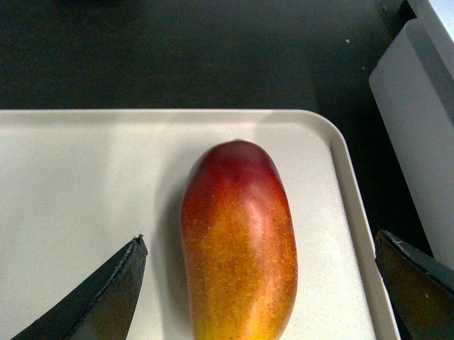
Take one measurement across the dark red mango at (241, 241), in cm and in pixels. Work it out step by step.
True span ≈ 5.5 cm
Endpoints: (182, 247), (294, 236)
Span in pixels = √((294 - 182)² + (247 - 236)²) = 113 px
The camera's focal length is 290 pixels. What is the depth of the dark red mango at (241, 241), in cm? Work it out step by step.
Distance = focal length × true span / span in pixels = 290 × 5.5 / 113 = 14.1 cm
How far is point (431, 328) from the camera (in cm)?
7.7
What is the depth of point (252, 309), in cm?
12.4
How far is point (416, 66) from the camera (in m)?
0.174
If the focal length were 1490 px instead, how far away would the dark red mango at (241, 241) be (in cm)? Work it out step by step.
Distance = focal length × true span / span in pixels = 1490 × 5.5 / 113 = 72.5 cm
